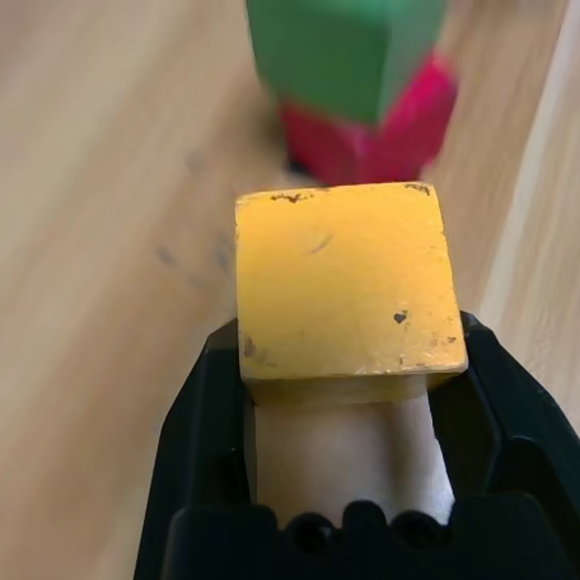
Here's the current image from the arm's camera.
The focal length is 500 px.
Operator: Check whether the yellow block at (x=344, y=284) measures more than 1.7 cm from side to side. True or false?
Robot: True.
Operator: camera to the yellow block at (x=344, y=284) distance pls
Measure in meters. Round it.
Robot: From the viewpoint of this photo, the yellow block at (x=344, y=284) is 0.10 m away.
